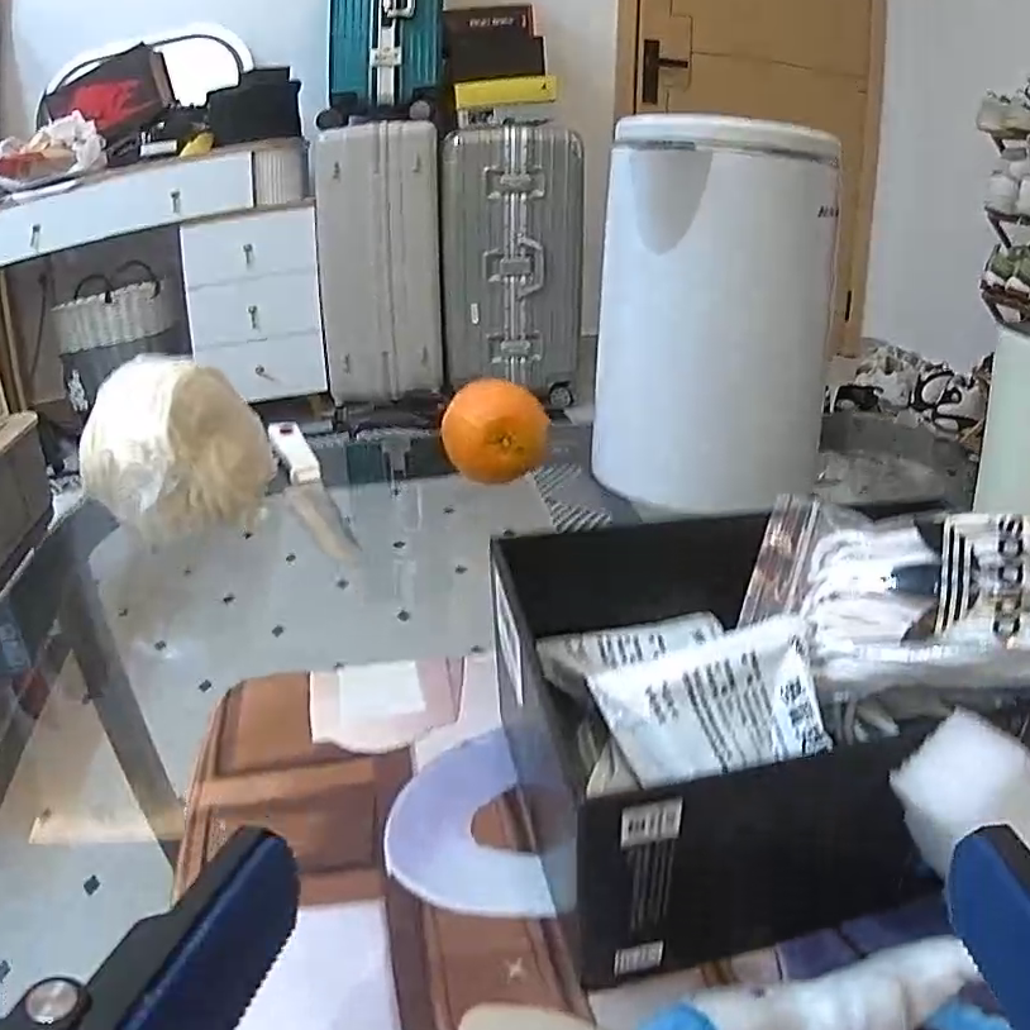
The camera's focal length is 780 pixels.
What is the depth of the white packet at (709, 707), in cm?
22.4
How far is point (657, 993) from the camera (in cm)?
18.6
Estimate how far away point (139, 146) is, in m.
1.376
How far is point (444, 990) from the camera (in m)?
0.183
